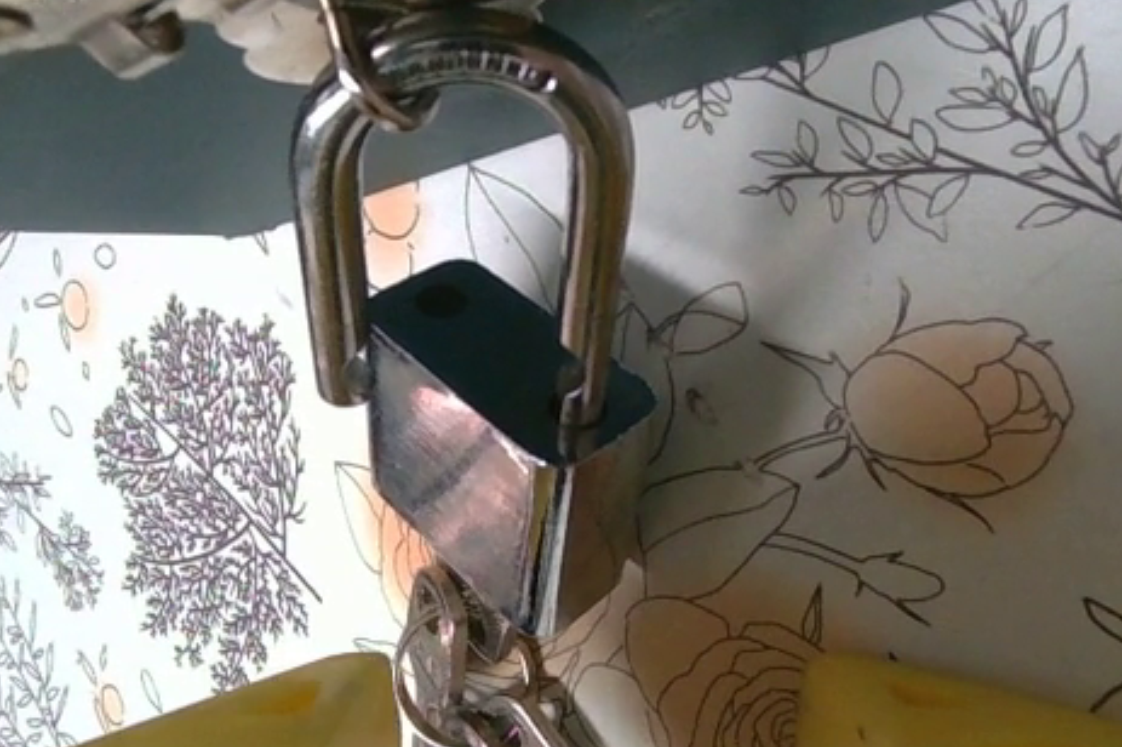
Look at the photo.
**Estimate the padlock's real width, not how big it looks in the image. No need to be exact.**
about 3 cm

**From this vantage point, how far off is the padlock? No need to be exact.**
about 8 cm

